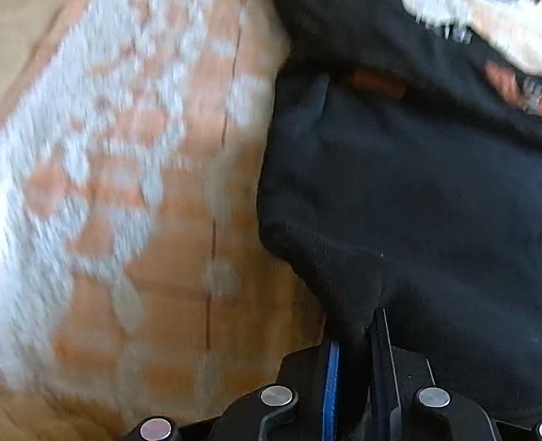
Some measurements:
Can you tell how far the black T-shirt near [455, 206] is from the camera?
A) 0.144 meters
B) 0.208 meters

B)

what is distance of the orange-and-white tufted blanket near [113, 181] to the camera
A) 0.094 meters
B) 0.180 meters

B)

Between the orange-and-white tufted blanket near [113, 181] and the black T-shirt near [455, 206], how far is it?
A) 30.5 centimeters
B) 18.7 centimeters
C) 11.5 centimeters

B)

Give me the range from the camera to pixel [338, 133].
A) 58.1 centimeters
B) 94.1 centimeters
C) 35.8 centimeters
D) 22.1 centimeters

D)

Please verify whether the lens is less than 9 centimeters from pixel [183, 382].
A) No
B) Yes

A)

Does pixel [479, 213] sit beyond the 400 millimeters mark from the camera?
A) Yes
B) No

B)

